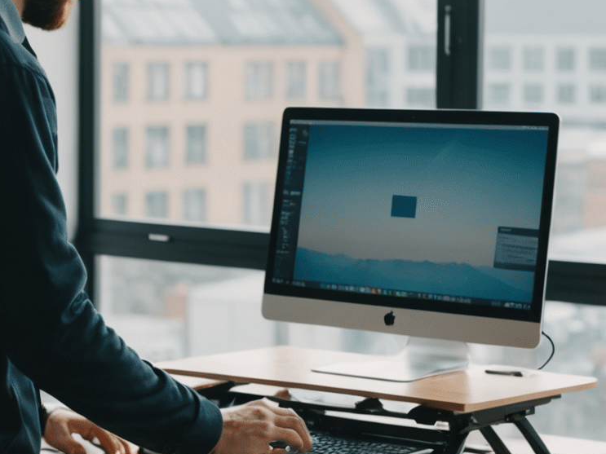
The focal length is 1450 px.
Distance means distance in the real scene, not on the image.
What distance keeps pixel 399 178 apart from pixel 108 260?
162 centimetres

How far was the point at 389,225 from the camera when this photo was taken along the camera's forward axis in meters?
2.40

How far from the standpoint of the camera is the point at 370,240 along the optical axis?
2.42m

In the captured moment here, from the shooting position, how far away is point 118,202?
3809mm

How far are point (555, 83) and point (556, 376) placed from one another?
90cm

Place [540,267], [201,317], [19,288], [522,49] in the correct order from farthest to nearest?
[201,317]
[522,49]
[540,267]
[19,288]

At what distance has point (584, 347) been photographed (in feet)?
9.92

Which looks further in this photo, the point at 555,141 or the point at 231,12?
the point at 231,12

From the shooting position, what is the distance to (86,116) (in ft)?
12.6

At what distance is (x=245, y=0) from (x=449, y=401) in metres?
1.68

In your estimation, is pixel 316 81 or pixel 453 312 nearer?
pixel 453 312

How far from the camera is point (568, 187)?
304cm

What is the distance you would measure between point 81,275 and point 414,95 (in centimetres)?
177

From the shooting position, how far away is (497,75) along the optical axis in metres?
3.13

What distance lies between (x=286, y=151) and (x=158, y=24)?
4.18 ft

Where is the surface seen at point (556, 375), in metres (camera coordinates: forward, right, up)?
(2.37, 0.41, -0.24)

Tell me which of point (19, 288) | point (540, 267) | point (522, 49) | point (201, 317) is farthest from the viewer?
point (201, 317)

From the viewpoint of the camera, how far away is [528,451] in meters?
2.60

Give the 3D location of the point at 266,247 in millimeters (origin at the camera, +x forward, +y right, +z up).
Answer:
(3519, -89, -49)

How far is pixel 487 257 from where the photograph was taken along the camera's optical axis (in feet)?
7.54

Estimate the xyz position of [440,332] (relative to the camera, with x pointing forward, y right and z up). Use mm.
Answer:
(2330, 222, -169)

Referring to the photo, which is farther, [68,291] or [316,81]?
[316,81]

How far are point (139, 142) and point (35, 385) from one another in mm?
2013
